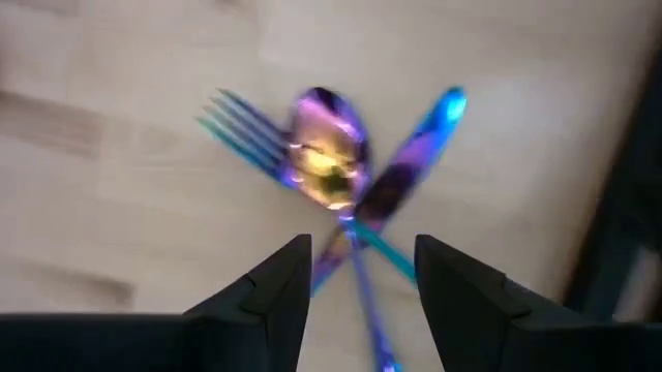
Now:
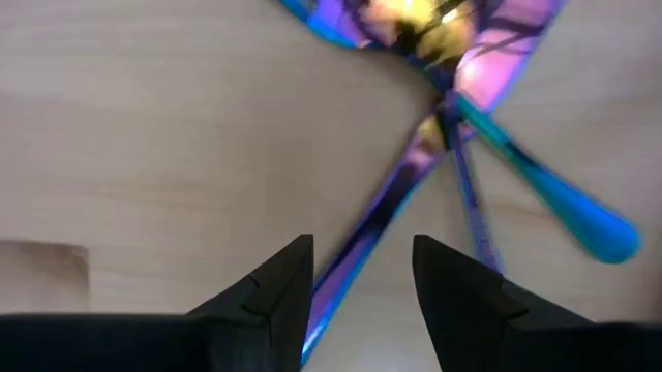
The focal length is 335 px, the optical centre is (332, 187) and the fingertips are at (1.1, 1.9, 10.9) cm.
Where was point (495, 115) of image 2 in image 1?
[381, 236]
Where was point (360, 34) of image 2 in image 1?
[299, 183]
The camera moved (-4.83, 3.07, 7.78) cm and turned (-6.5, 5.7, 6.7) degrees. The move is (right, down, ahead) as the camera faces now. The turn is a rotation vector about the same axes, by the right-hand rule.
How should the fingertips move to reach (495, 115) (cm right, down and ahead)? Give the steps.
Same point in image 1: (381, 236)
Lens distortion: small
Without the rotation = (381, 236) rotated by (6.5, -5.7, -6.7) degrees = (350, 193)
Parallax in x = 350 - 495 = -145 px
Pixels from centre = 350 - 332 = 18 px
Depth = (focal length * move right - pixels from centre * move ahead) / parallax = (335 * (-4.83) - 18 * 7.78) / (-145) = (-1618.05 - 140.04) / (-145) = -1758.09 / (-145) = 12.1 cm
Right of the camera = (x - centre x) * depth / focal length = (495 - 332) * 12.1 / 335 = 5.9 cm
Down from the camera = (y - centre y) * depth / focal length = (115 - 187) * 12.1 / 335 = -2.6 cm
From the fingertips = (right, down, depth) - fingertips = (5.9, -2.6, 12.1) - (1.1, 1.9, 10.9) = (4.8, -4.5, 1.2) cm
Would the fingertips close on that exact spot? no
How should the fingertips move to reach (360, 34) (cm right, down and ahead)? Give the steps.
Same point in image 1: (299, 183)
Lens distortion: small
Without the rotation = (299, 183) rotated by (6.5, -5.7, -6.7) degrees = (262, 150)
Parallax in y = 150 - 34 = 116 px
Pixels from centre = 150 - 187 = -37 px
Depth = (focal length * move down - pixels from centre * move ahead) / parallax = (335 * 3.07 - (-37) * 7.78) / 116 = (1028.45 - (-287.86)) / 116 = 1316.31 / 116 = 11.3 cm
Right of the camera = (x - centre x) * depth / focal length = (360 - 332) * 11.3 / 335 = 0.9 cm
Down from the camera = (y - centre y) * depth / focal length = (34 - 187) * 11.3 / 335 = -5.2 cm
From the fingertips = (right, down, depth) - fingertips = (0.9, -5.2, 11.3) - (1.1, 1.9, 10.9) = (-0.2, -7.1, 0.4) cm
Would the fingertips close on that exact spot? no
